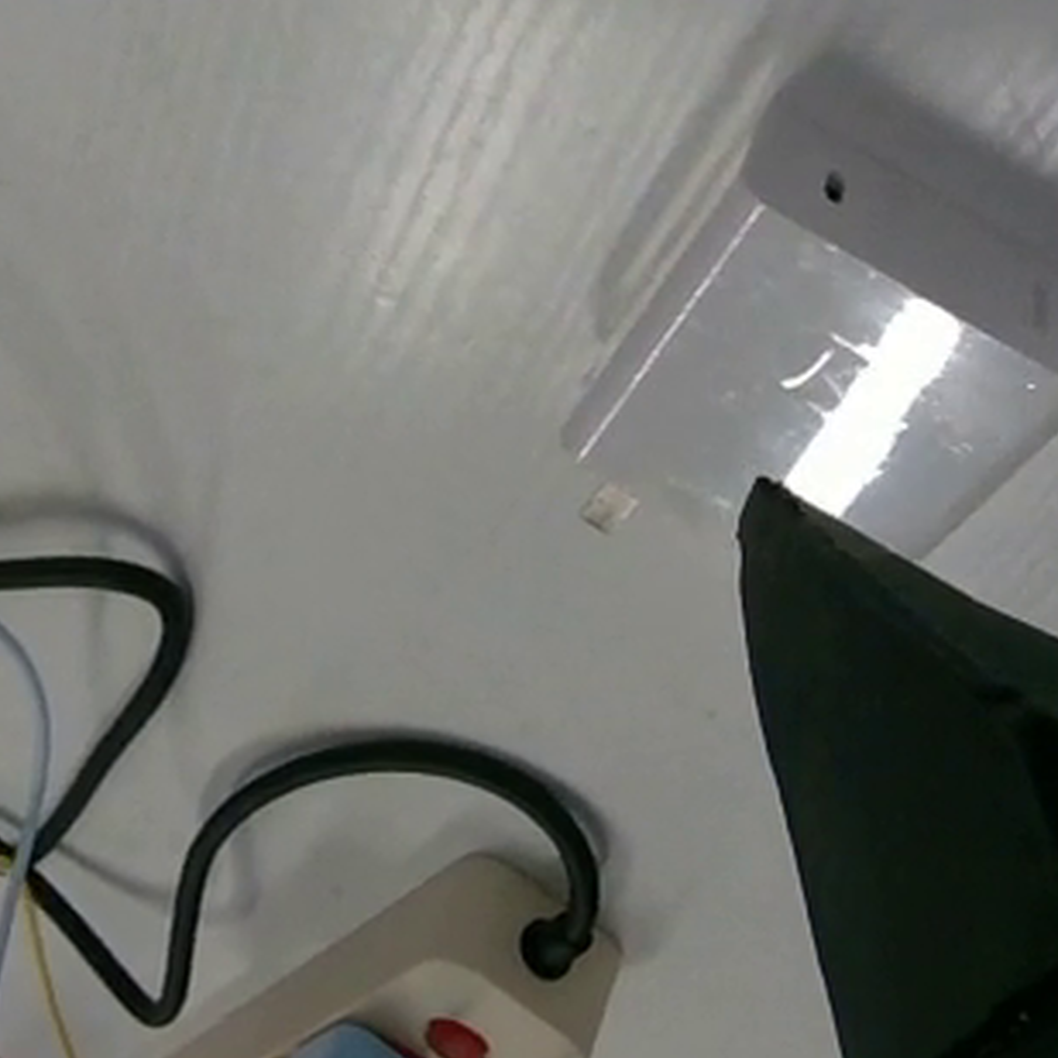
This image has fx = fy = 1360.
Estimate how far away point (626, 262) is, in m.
0.221
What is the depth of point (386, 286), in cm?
24.2
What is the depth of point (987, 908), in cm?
8.6
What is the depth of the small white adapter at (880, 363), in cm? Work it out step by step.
True size: about 5.3 cm
Opposite edges: (692, 242), (1027, 458)
Size in pixels = sqrt((1027 - 692)^2 + (458 - 242)^2) = 399 px
Depth = focal length * true size / size in pixels = 1360 * 5.3 / 399 = 18.1 cm
